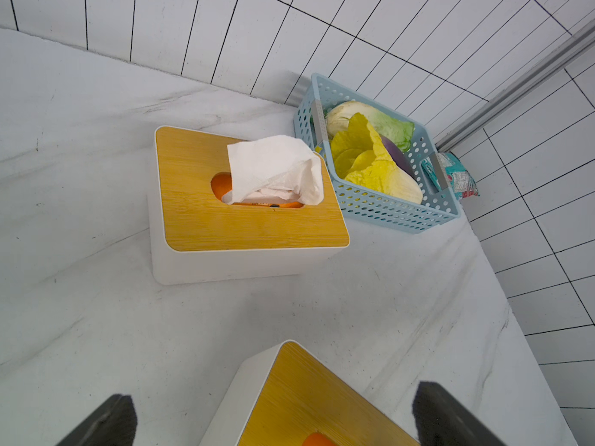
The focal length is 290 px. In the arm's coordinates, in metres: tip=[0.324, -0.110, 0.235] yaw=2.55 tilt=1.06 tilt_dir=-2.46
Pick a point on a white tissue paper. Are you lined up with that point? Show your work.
White tissue paper: pixel (274, 164)
Spot straight below the gripper: (149, 411)
Offset right in the picture ≈ 0.052 m
Offset up in the picture ≈ 0.179 m
Picture right, in the arm's axes = (cos(yaw), sin(yaw)) = (cos(2.55), sin(2.55)) = (-0.830, 0.558)
Picture up, in the arm's axes = (-sin(yaw), cos(yaw)) = (-0.558, -0.830)
Move = offset right × picture right + offset up × picture up = 0.052 × (-0.830, 0.558) + 0.179 × (-0.558, -0.830) = (-0.143, -0.120) m
Target = tip + move = (0.324, -0.110) + (-0.143, -0.120) = (0.181, -0.230) m
Distance to move = √((-0.143)² + (-0.120)²) = 0.187 m
Lined up (within 0.02 m)? 0.187 ≥ 0.02, so no
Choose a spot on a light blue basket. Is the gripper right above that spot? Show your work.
Light blue basket: pixel (368, 205)
Spot straight below the gripper: (149, 411)
Offset right in the picture ≈ 0.274 m
Offset up in the picture ≈ 0.265 m
Picture right, in the arm's axes = (cos(yaw), sin(yaw)) = (cos(2.55), sin(2.55)) = (-0.830, 0.558)
Picture up, in the arm's axes = (-sin(yaw), cos(yaw)) = (-0.558, -0.830)
Move = offset right × picture right + offset up × picture up = 0.274 × (-0.830, 0.558) + 0.265 × (-0.558, -0.830) = (-0.375, -0.067) m
Target = tip + move = (0.324, -0.110) + (-0.375, -0.067) = (-0.051, -0.177) m
Distance to move = √((-0.375)² + (-0.067)²) = 0.381 m
Lined up (within 0.02 m)? 0.381 ≥ 0.02, so no
